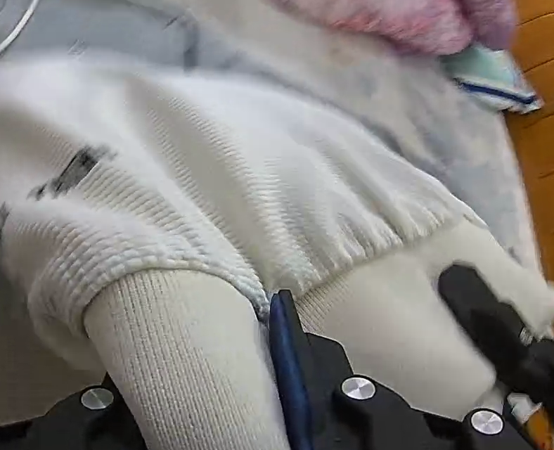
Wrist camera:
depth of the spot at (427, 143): 0.768 m
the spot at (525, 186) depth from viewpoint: 1.148 m
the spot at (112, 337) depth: 0.084 m
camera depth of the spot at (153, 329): 0.084 m
